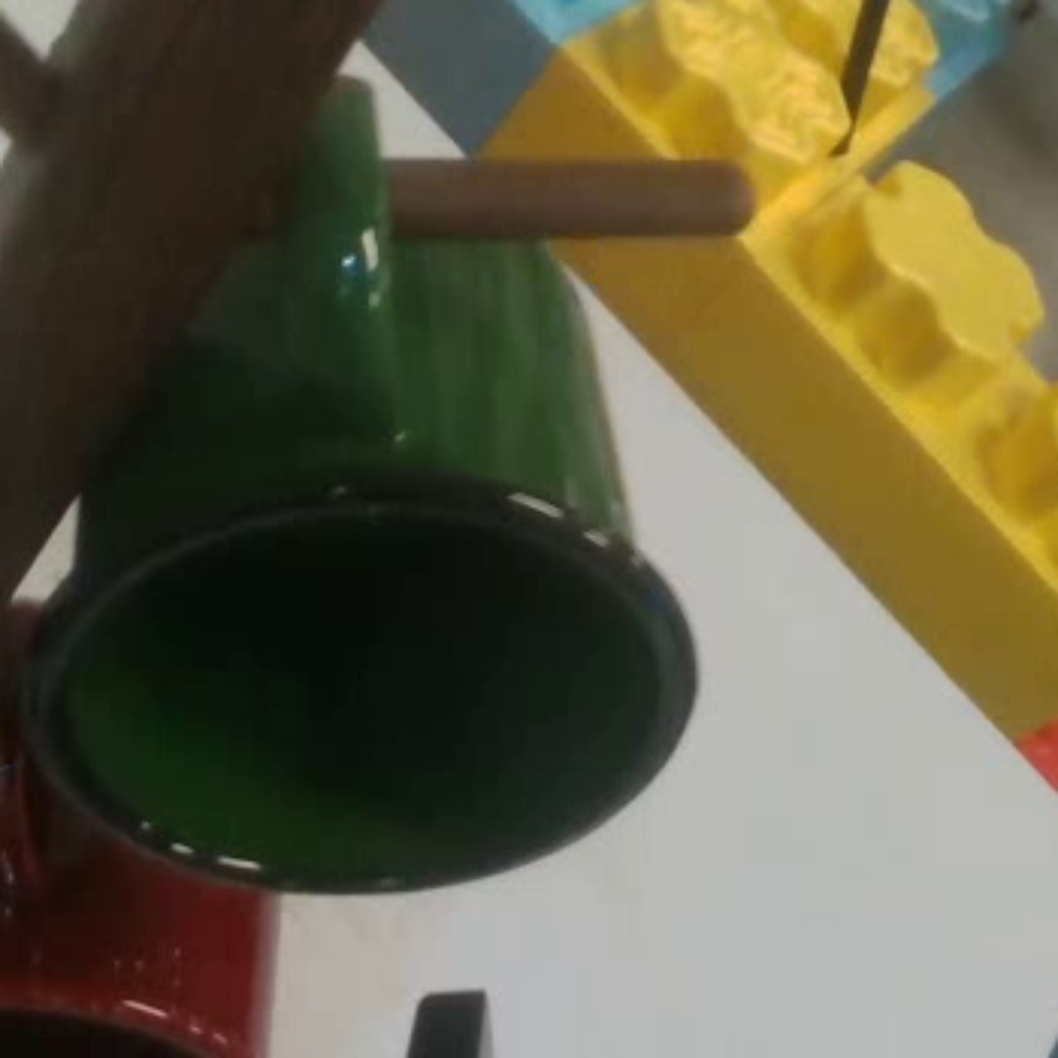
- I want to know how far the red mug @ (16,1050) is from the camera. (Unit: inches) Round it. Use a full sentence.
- The red mug @ (16,1050) has a depth from the camera of 15 inches.
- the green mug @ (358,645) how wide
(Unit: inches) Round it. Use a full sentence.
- Width-wise, the green mug @ (358,645) comes in at 3 inches.
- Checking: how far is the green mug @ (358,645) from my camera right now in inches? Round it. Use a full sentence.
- The green mug @ (358,645) has a depth from the camera of 11 inches.
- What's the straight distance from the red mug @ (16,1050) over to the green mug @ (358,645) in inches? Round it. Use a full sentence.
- A string stretched from the red mug @ (16,1050) to the green mug @ (358,645) would measure 6 inches.
